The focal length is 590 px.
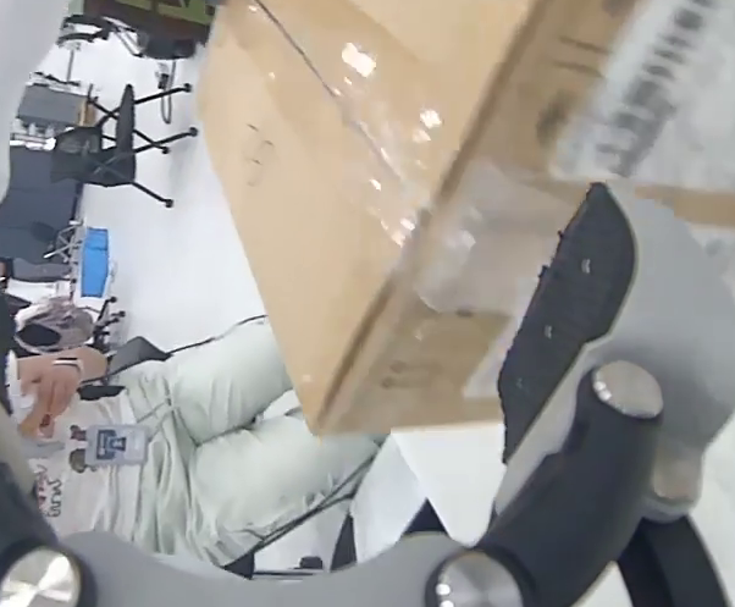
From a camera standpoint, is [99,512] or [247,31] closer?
[247,31]

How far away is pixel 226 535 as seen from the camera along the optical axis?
0.999 metres

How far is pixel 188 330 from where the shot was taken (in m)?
2.795

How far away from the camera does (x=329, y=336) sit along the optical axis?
240mm

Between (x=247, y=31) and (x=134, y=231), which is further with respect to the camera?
(x=134, y=231)

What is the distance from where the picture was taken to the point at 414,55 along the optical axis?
7.39 inches

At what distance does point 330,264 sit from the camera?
9.45 inches

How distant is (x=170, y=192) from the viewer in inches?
129.06

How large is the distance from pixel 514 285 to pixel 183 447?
98.6 centimetres

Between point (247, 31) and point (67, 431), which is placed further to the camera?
point (67, 431)

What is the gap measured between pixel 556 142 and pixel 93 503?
1042 millimetres

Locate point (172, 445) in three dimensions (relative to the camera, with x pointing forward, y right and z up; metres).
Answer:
(1.069, -0.360, -0.260)

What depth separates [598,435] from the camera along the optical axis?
0.250 feet

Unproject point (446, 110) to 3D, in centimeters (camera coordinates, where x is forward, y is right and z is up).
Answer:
(17.5, 2.3, 5.8)

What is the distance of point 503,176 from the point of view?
0.182 meters

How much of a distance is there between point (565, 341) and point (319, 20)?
213 mm

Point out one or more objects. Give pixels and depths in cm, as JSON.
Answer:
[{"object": "box", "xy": [440, 0], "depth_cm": 17.7}]

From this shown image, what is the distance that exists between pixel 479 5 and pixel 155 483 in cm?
105.0
